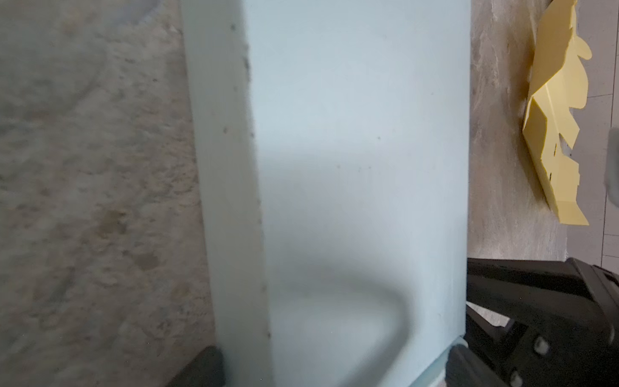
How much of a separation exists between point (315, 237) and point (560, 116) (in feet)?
1.592

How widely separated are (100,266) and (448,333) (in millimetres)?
134

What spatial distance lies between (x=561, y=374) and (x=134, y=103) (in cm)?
17.8

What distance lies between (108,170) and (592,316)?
173mm

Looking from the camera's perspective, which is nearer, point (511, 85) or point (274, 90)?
point (274, 90)

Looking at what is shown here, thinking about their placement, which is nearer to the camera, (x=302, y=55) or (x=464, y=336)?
(x=302, y=55)

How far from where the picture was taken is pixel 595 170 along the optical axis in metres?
0.488

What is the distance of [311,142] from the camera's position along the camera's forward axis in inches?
2.79

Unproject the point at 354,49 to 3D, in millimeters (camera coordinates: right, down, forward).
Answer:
(12, -36, 77)

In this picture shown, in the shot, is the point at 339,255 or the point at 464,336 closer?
the point at 339,255

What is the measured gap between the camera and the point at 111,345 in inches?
3.27

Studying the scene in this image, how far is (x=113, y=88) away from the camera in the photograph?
8.1 centimetres

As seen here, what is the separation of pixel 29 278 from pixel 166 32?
0.069 meters

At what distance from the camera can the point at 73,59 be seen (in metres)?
0.076

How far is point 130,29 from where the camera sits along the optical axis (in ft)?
0.271

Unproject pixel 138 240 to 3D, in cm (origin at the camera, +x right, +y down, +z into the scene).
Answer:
(-4.8, 1.2, 8.6)

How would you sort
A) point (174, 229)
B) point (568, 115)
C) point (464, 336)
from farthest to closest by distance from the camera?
1. point (568, 115)
2. point (464, 336)
3. point (174, 229)

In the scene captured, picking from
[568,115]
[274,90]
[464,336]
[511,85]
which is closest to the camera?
[274,90]

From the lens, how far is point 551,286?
5.12 inches

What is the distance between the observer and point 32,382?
2.91 inches

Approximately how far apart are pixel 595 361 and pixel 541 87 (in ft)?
0.734

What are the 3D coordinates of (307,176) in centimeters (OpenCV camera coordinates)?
(0.0, -0.4, 7.1)

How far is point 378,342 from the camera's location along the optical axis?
0.095 m
